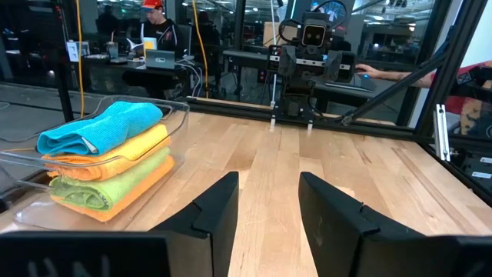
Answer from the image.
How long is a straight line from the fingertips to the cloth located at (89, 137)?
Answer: 26.1 cm
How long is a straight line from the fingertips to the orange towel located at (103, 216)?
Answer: 28.5 cm
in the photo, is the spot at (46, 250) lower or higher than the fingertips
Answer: lower
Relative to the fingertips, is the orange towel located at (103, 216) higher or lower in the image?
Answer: lower
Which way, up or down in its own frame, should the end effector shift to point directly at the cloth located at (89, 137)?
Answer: down
